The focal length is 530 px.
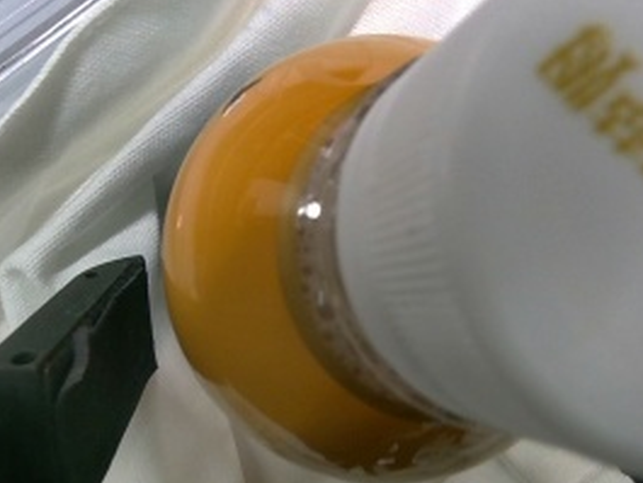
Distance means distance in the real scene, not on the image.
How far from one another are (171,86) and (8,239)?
0.048m

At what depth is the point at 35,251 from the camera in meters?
0.103

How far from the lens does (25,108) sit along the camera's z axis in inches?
3.58

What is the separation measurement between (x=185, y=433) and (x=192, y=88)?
0.311 feet

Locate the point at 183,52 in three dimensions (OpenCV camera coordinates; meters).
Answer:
(-0.028, -0.038, 0.105)

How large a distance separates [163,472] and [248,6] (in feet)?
0.363

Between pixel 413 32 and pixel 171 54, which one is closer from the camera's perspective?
pixel 171 54

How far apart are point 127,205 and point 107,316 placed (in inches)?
1.55

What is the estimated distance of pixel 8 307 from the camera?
108 mm

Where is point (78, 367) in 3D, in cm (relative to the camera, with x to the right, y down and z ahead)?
(-3.5, 1.8, 7.3)

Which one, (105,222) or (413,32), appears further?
(413,32)

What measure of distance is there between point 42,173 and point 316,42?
0.067 m

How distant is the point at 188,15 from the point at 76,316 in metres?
0.062

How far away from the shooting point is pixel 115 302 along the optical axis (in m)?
0.087

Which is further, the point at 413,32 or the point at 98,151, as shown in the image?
the point at 413,32

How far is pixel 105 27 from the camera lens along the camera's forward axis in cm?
9.4

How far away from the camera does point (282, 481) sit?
0.580ft

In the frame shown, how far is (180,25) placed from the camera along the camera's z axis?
0.338 ft

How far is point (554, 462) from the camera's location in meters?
0.164

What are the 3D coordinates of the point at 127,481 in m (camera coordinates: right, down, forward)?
(-0.047, 0.058, 0.124)

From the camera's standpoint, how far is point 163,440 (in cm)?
13.2
